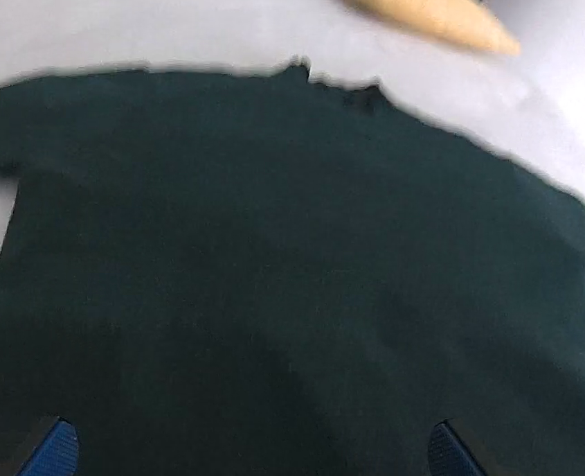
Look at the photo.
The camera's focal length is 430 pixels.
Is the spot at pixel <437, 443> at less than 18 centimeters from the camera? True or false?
true
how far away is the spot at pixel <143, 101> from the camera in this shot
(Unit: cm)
Close to 32.8 centimeters.
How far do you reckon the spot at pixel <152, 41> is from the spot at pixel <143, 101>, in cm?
About 19.4 centimeters, straight-line.
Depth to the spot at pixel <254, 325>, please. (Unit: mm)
Roughly 220 millimeters.
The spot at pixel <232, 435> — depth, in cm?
Approximately 17.8 centimeters.
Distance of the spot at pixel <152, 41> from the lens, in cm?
That's 46.5 centimeters.
